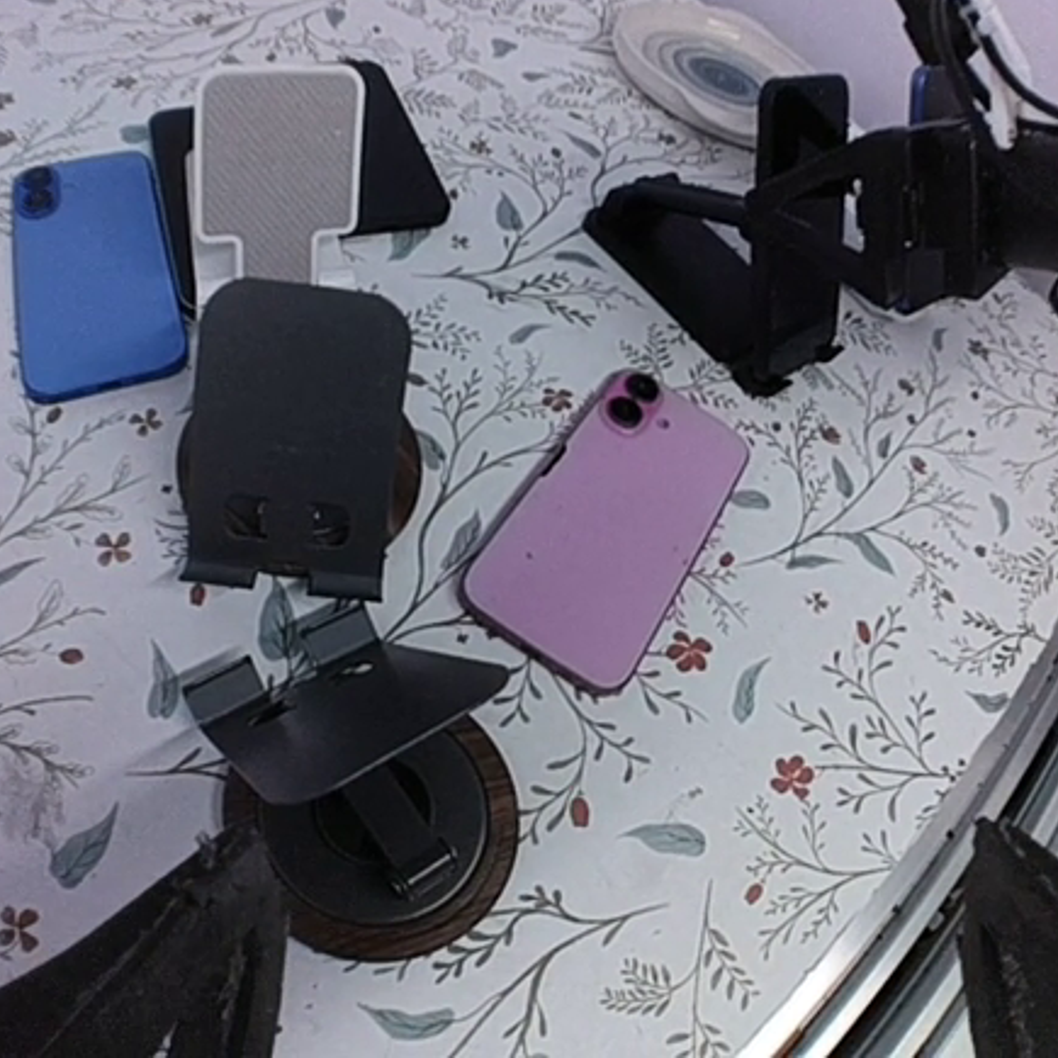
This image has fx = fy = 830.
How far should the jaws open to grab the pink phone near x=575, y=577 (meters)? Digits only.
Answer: 0.070
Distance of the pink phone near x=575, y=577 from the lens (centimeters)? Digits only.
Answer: 30.5
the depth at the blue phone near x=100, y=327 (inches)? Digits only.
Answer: 11.3
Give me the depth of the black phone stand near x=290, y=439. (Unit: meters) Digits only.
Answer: 0.251
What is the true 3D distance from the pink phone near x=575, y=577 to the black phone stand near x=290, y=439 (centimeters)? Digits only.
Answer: 11.5
